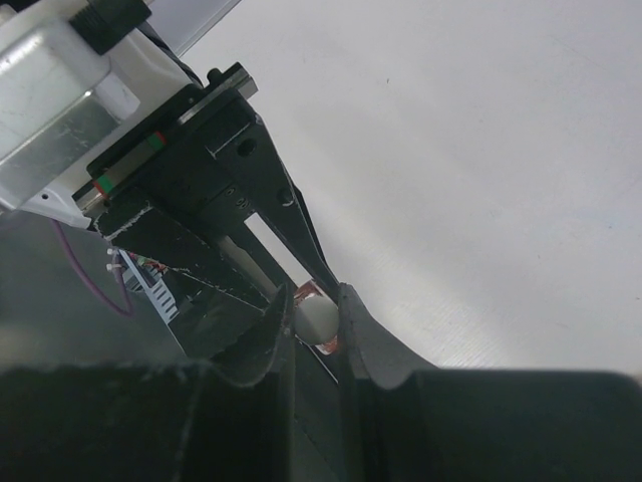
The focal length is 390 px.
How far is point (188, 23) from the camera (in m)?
0.660
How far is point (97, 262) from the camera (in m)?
0.564
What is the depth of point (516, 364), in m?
0.407
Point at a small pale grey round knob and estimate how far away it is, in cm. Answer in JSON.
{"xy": [317, 313], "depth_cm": 12.6}
